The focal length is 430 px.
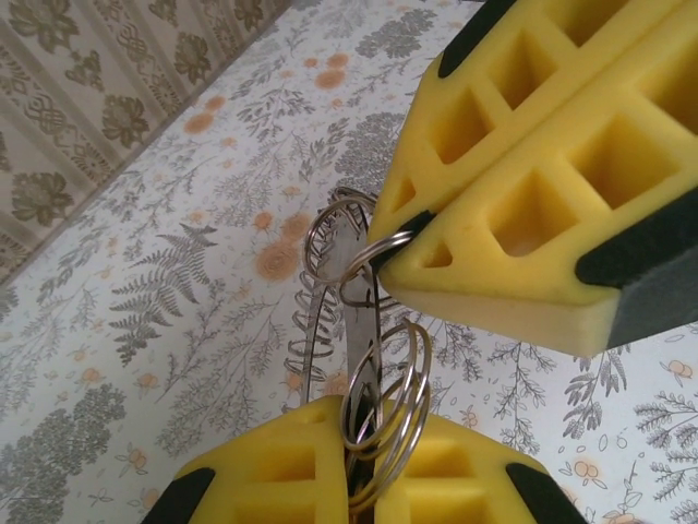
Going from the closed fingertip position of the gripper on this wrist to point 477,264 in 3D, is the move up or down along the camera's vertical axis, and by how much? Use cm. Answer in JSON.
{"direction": "up", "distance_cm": 3.4}

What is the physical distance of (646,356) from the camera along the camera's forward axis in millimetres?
299

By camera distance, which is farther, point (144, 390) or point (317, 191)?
point (317, 191)

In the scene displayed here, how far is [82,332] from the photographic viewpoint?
1.324ft

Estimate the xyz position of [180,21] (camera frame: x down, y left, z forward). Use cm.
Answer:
(-33.2, 23.7, 57.8)

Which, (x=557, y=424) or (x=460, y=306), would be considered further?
(x=557, y=424)

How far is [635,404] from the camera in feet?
0.932

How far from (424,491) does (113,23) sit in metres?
0.624

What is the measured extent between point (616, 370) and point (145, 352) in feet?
1.251

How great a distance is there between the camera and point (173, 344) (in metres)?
0.378

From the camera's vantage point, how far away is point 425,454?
7.3 cm

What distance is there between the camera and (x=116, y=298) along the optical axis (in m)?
0.419

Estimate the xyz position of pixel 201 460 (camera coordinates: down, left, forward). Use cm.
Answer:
(3.1, 2.4, 6.7)

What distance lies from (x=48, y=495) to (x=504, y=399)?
353 millimetres

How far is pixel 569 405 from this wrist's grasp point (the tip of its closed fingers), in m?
0.255

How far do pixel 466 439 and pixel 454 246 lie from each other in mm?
33

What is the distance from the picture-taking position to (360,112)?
50.5cm

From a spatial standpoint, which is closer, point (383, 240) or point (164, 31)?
point (383, 240)

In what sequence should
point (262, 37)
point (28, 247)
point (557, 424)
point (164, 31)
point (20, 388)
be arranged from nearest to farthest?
point (557, 424) < point (20, 388) < point (28, 247) < point (164, 31) < point (262, 37)

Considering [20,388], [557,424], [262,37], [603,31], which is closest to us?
[603,31]

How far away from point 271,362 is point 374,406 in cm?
28.4

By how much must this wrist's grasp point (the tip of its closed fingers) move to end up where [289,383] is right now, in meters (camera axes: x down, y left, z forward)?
(0.062, 0.052, 0.244)

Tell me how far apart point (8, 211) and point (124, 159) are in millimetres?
149

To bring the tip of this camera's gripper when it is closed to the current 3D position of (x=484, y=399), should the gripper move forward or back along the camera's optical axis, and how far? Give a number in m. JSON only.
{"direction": "forward", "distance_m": 0.211}

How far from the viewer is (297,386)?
1.098 ft

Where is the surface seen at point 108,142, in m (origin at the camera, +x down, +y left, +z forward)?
(-0.155, 0.316, 0.545)

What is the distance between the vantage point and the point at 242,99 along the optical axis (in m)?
0.567
